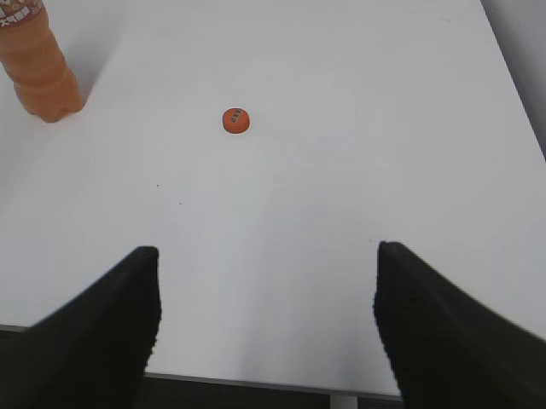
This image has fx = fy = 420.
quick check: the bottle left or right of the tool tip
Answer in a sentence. Relative to the end effector, the bottle falls on the left.
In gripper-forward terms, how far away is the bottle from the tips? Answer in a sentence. The bottle lies ahead of the gripper tips, along the gripper axis, by 33.1 cm.
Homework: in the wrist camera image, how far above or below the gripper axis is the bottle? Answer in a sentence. From the hand camera's perspective, the bottle is offset from the gripper centerline by 0.7 cm up.
